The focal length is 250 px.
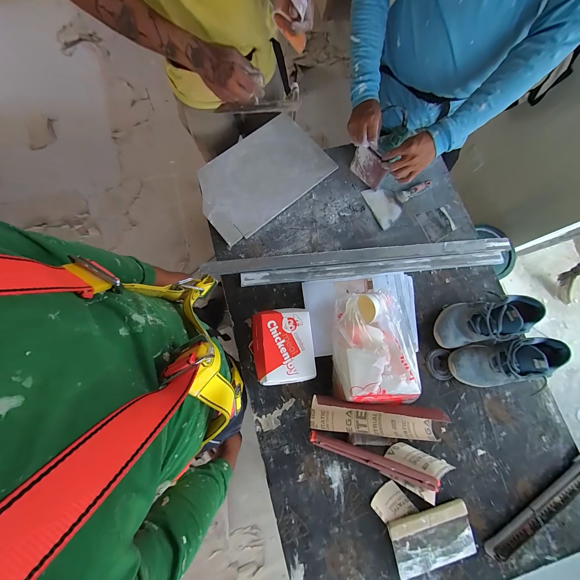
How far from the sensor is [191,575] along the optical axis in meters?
1.149

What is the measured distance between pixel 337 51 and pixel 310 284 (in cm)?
202.5

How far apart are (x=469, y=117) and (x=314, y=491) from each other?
0.946m

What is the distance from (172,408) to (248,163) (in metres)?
0.727

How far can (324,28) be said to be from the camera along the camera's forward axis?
1.829 meters

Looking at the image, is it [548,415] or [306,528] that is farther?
[548,415]

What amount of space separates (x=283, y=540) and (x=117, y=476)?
594mm

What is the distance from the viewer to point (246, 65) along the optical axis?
56.8cm

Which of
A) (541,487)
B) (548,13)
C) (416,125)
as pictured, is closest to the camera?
(548,13)

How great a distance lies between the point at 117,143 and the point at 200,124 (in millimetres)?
1310

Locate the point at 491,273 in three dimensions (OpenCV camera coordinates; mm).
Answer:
(593, -47, 725)

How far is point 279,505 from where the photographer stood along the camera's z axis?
1.892ft

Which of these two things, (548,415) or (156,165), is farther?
(156,165)

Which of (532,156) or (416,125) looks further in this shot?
(532,156)

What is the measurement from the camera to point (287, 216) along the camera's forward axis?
29.30 inches

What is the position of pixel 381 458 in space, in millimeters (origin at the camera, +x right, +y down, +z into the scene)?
(222, 408, 598)

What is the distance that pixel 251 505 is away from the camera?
1216 mm

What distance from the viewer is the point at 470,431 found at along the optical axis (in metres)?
0.635

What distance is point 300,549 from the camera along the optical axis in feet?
1.861

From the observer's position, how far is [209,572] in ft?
3.809

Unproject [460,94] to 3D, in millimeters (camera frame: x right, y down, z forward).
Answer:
(447, -514, 648)

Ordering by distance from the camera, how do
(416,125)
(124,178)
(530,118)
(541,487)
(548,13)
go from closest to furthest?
(548,13) < (541,487) < (416,125) < (530,118) < (124,178)

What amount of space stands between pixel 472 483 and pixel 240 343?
0.676m
